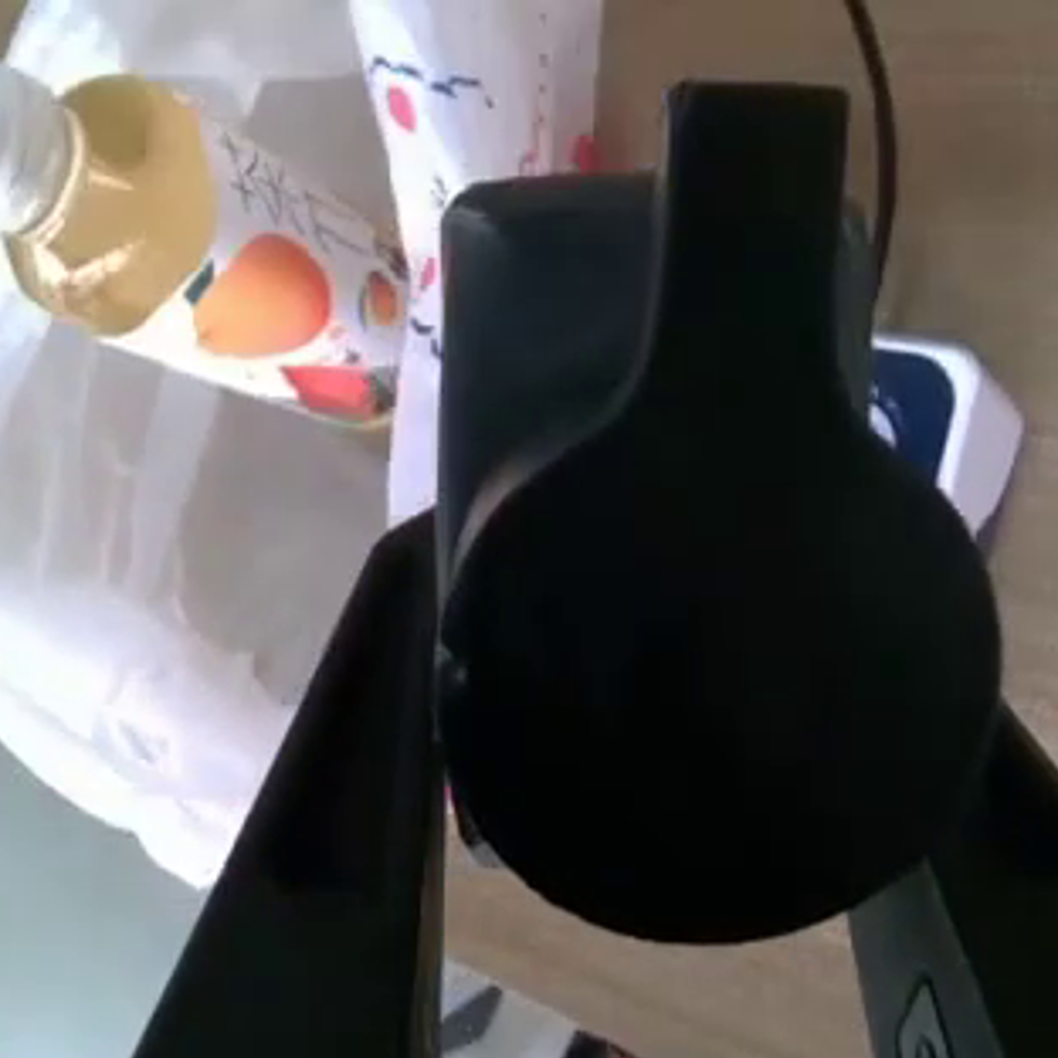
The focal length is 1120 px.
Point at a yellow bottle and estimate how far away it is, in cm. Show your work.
Position in the image: (181, 249)
Edge pixels: (102, 338), (215, 122)
Size in the image = √((215 - 102)² + (338 - 122)²) = 244 px
Physical size ≈ 6.3 cm
Distance = focal length · physical size / size in the image = 1120 · 6.3 / 244 = 28.9 cm
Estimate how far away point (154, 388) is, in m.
0.423
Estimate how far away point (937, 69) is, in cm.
31.7
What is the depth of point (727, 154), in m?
0.069
